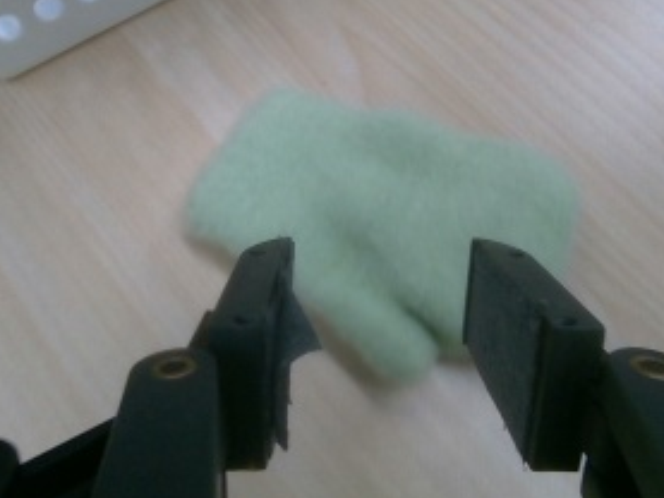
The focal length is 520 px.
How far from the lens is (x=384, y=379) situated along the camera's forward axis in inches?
6.18

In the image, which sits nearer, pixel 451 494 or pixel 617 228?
pixel 451 494

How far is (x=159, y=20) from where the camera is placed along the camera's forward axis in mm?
200

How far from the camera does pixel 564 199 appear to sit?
7.04 inches

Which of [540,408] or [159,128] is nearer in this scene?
[540,408]

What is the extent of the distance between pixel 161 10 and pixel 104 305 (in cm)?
11.8

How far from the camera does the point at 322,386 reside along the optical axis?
0.156 meters

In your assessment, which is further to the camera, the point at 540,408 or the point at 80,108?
the point at 80,108

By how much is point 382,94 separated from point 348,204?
0.160 ft

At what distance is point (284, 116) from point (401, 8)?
0.225ft

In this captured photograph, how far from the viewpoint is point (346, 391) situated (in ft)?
0.510

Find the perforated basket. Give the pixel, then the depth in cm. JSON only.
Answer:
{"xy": [51, 3], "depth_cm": 17.1}

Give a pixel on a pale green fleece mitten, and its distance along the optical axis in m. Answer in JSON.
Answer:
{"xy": [389, 209], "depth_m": 0.171}

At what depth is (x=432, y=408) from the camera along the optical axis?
15.5 centimetres

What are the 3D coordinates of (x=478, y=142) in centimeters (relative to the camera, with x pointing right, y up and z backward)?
(5.2, 3.8, -18.4)

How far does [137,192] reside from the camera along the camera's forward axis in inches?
6.90

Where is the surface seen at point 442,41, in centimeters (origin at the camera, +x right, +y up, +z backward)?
(4.3, 8.1, -20.1)

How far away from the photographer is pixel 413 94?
0.193 metres

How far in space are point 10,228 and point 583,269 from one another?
0.188 m
